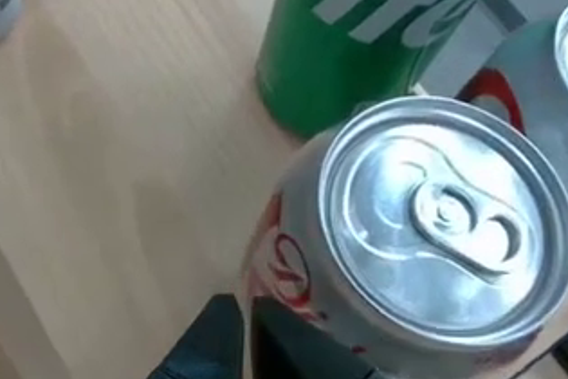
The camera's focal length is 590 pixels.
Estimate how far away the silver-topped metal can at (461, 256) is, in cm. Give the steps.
Physical span ≈ 5.8 cm
Edge pixels: (294, 162), (556, 309)
Span in the image = √((556 - 294)² + (309 - 162)²) = 300 px
Distance = focal length · physical span / span in the image = 590 · 5.8 / 300 = 11.4 cm
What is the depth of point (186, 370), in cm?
7.4
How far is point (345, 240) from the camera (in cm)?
11.3
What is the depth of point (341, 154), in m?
0.120
